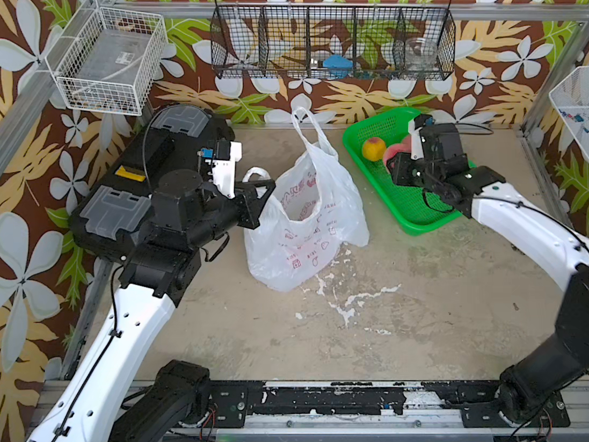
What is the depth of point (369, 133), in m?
1.13
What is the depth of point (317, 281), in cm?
92.1
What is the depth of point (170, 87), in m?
1.16
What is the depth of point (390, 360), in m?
0.81
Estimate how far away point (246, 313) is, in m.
0.87
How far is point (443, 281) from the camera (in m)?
0.93
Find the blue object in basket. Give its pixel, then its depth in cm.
(337, 66), 96.6 cm
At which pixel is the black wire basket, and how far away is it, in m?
(285, 35), 0.987 m
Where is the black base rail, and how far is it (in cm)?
(476, 403), 75.5 cm
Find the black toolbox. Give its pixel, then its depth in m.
(180, 135), 0.969 m
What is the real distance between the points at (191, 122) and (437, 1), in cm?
66.9
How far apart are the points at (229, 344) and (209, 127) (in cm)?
50.9
